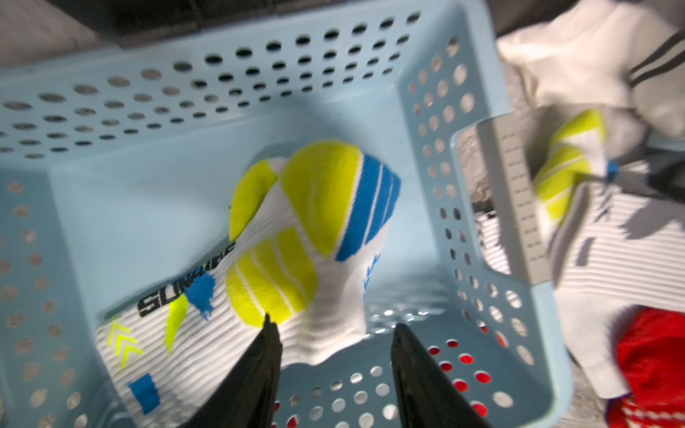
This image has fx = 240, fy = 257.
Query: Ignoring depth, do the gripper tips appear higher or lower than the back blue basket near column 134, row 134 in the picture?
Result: Lower.
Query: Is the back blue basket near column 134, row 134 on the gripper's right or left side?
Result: Left.
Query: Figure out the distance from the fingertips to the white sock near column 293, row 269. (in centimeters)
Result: 3.9 centimeters.
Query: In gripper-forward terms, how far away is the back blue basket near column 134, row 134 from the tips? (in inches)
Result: 4.0 inches.
